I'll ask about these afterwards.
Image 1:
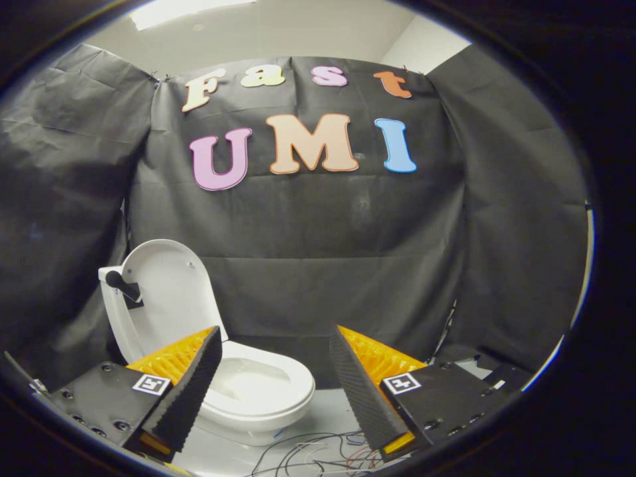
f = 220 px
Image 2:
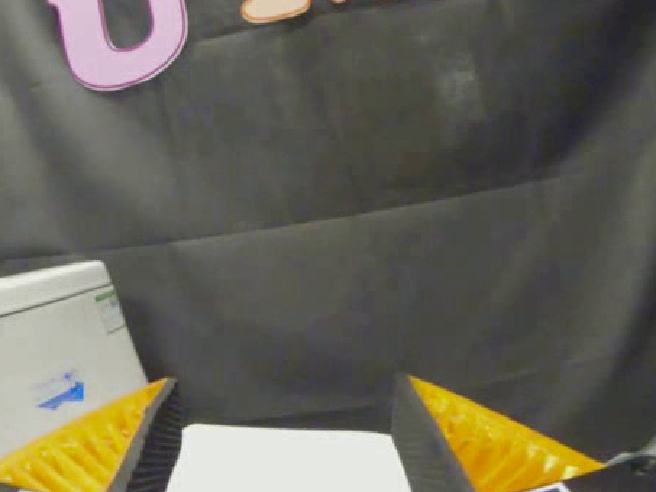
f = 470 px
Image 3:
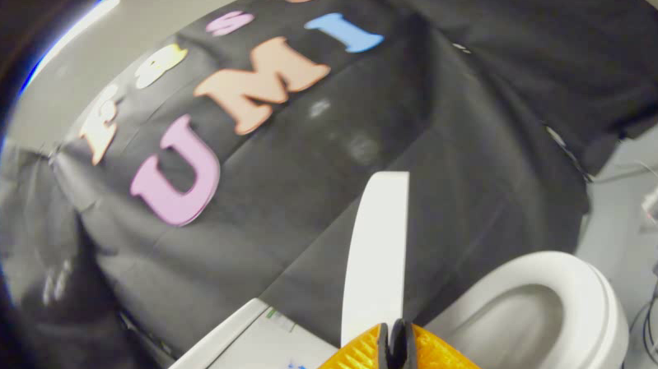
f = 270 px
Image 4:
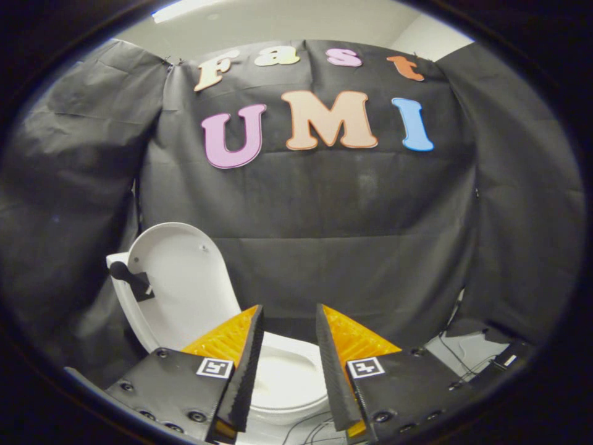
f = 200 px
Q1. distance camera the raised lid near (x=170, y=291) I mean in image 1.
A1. 490 mm

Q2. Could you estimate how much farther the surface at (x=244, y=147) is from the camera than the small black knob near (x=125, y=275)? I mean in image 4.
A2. 439 mm

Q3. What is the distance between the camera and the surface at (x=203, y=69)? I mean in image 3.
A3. 748 mm

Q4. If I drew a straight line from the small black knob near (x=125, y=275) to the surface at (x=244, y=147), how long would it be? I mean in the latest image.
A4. 644 mm

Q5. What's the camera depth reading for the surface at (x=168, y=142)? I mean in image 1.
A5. 770 mm

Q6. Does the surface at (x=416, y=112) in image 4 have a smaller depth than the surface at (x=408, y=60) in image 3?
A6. yes

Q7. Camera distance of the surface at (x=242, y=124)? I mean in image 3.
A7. 714 mm

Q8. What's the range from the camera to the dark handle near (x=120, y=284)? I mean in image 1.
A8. 317 mm

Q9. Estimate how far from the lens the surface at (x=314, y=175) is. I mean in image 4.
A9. 687 mm

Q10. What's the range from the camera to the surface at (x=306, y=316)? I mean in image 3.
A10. 598 mm

